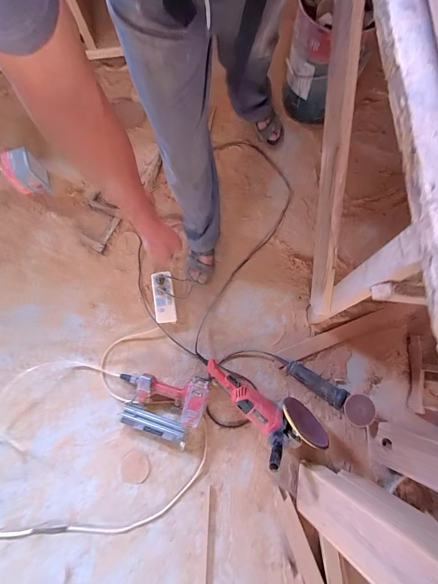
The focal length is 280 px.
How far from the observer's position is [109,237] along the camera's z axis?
1.131 meters

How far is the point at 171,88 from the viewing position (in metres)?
0.497

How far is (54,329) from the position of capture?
1065mm

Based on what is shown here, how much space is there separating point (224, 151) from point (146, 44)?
78.4cm

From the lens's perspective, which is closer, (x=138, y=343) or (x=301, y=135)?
(x=138, y=343)

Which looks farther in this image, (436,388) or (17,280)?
(17,280)

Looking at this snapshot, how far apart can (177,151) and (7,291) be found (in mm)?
956

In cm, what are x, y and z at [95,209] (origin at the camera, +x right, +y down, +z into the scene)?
(-51.8, -34.5, 116.2)

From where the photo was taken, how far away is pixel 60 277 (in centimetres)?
112.3

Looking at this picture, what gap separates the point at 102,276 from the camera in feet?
3.616

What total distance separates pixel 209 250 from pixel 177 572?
3.442ft

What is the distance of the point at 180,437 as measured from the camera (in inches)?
36.05

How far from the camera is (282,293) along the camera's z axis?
108.9 centimetres

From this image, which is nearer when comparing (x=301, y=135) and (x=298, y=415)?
(x=298, y=415)

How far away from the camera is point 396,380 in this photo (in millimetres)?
1019

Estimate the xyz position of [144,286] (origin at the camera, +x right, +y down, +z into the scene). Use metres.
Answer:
(-0.291, -0.020, 1.079)

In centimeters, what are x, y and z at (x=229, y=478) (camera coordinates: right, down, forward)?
(3.6, 63.0, 93.4)

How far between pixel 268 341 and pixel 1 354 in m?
1.007

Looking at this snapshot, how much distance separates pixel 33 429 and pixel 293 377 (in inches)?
37.12

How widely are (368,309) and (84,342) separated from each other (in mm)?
1091

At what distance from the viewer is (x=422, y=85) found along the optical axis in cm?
44.1
